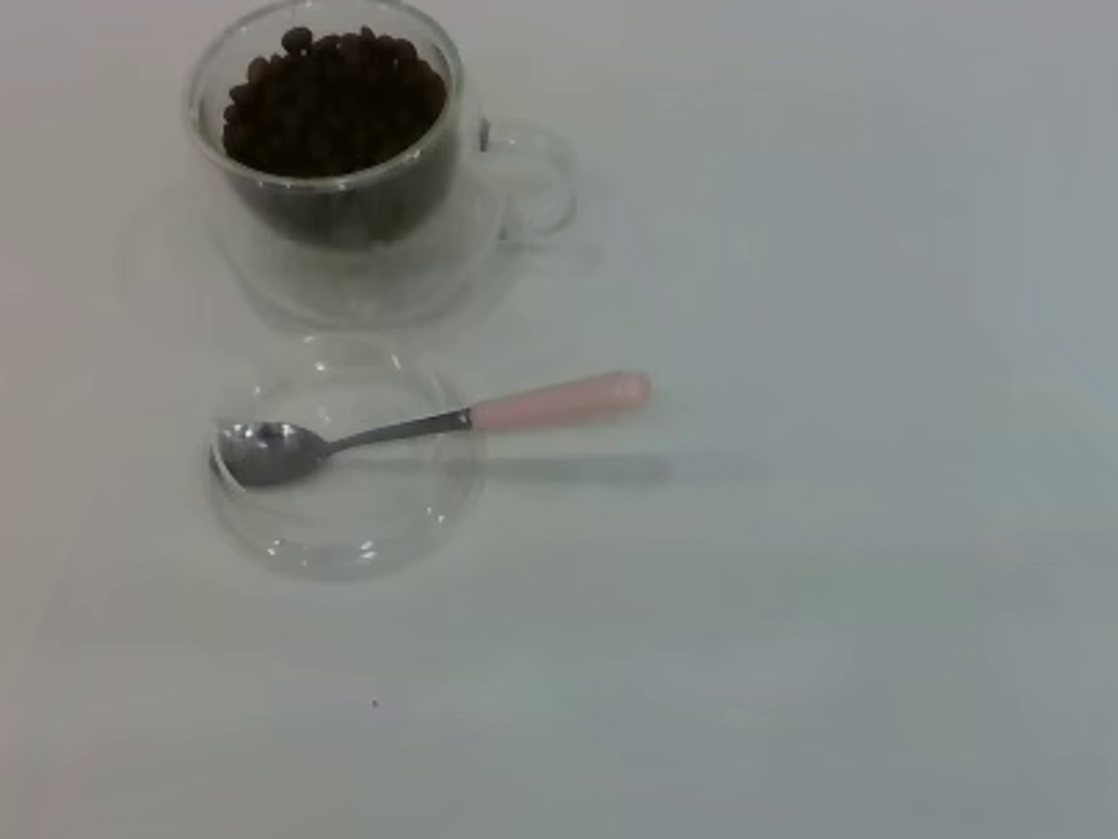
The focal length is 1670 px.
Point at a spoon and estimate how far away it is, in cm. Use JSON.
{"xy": [266, 456], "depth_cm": 55.3}
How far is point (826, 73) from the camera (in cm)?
64.5
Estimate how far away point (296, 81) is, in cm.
55.5
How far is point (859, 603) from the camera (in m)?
0.54
